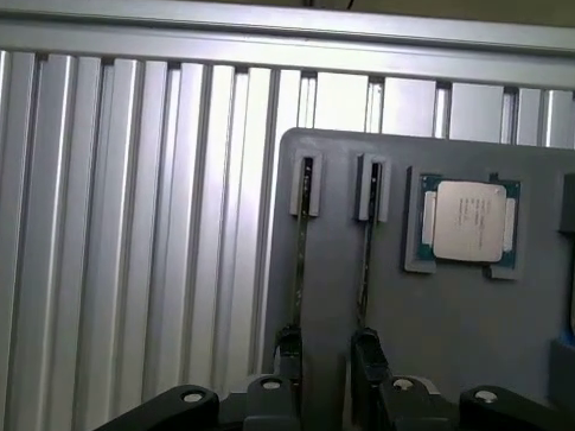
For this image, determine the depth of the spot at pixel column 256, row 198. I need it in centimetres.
27.2
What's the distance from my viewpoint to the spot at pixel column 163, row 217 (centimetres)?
27.4
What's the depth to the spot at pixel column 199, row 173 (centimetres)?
27.3
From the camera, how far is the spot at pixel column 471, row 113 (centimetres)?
26.9
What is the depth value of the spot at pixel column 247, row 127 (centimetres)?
27.3
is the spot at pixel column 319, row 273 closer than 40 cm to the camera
yes
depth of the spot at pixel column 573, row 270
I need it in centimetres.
26.0
